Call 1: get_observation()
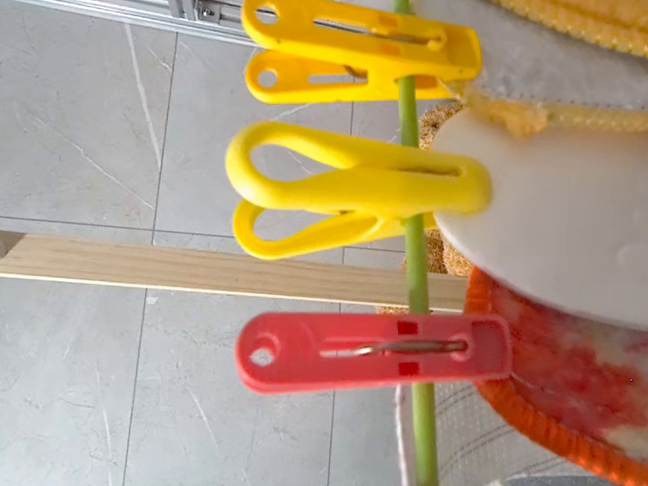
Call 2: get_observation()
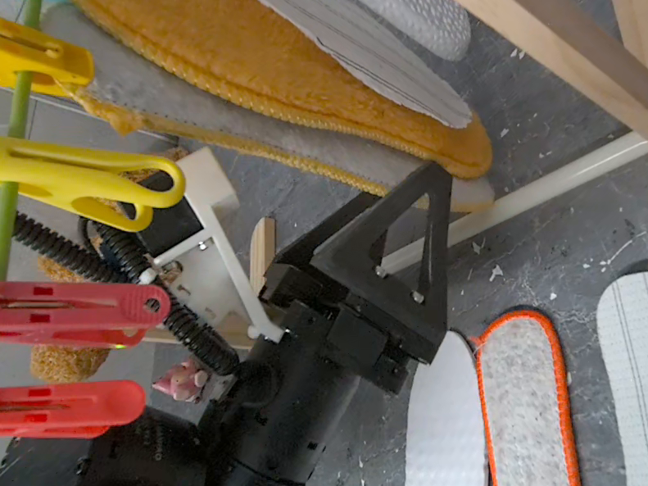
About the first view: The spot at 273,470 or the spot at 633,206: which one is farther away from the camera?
The spot at 273,470.

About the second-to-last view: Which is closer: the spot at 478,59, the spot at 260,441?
The spot at 478,59 sits closer.

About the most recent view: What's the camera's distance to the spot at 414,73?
About 12.1 inches.

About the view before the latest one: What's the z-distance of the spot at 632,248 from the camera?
Depth: 4.9 inches.

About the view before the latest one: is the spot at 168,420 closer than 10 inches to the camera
Nope

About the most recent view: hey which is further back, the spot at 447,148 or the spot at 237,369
the spot at 447,148

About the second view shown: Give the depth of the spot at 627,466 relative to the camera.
About 10.1 inches.

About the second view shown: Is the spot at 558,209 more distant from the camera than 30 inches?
Nope

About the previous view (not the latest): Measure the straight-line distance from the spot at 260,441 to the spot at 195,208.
Approximately 11.9 inches.

